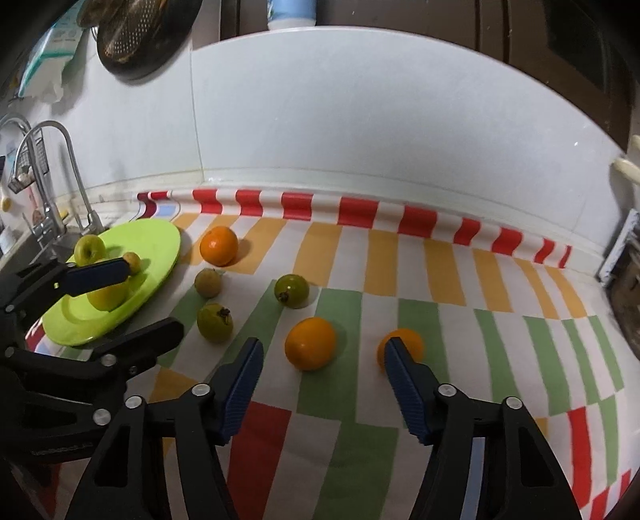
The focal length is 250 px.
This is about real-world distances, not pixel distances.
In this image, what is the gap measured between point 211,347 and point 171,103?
0.331 m

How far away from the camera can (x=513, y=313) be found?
0.653ft

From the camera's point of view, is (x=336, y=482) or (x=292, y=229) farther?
(x=292, y=229)

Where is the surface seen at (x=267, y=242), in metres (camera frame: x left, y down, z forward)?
(0.064, -0.037, 0.273)

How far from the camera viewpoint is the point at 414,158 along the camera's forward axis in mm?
250

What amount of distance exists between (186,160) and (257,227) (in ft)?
0.543

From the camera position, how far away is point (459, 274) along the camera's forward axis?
0.788 ft

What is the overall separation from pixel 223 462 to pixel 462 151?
36.1 centimetres

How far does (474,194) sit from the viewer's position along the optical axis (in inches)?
10.20

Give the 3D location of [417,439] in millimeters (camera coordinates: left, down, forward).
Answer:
(-59, 104, 123)

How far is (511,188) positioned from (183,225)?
1.476 ft

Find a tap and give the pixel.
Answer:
[44, 189]

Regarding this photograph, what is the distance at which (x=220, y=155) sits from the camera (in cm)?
28.7

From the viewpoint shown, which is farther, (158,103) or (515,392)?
(158,103)

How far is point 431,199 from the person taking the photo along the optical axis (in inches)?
10.77

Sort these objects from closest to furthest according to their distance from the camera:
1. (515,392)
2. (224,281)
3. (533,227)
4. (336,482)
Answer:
(336,482) → (515,392) → (224,281) → (533,227)

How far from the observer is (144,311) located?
0.188 metres

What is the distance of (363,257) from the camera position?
256mm
